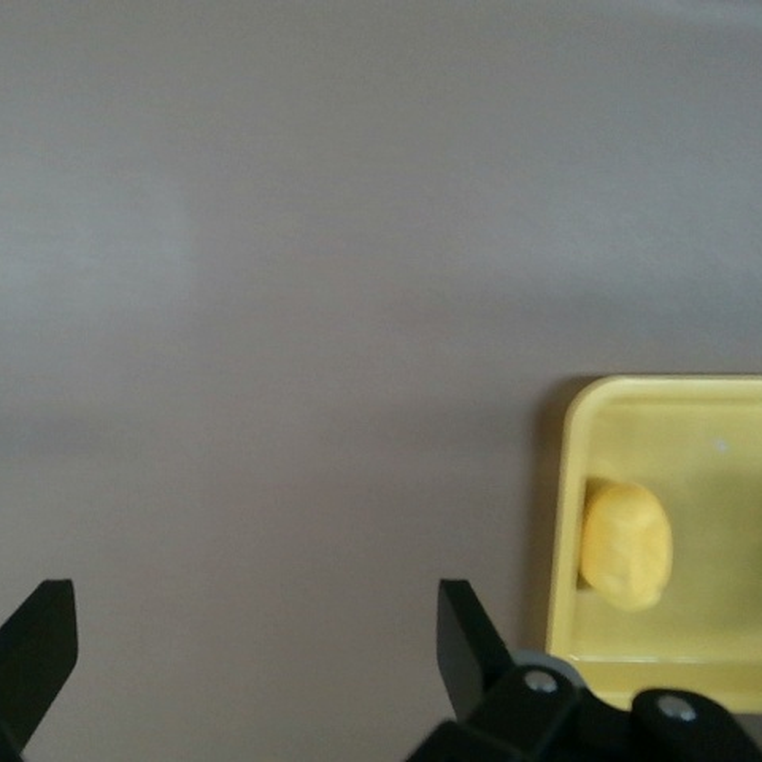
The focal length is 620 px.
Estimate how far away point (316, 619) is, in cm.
50.1
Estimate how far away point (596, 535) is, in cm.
44.4
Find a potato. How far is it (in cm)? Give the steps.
Pixel: (624, 545)
Edges: (622, 609), (631, 483)
Apparent size = √((631 − 622)² + (609 − 483)²) = 126 px
Real size ≈ 9.1 cm
Distance = focal length × real size / apparent size = 620 × 9.1 / 126 = 44.8 cm
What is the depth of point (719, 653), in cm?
49.0
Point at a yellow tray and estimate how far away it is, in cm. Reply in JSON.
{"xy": [565, 524], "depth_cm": 46.1}
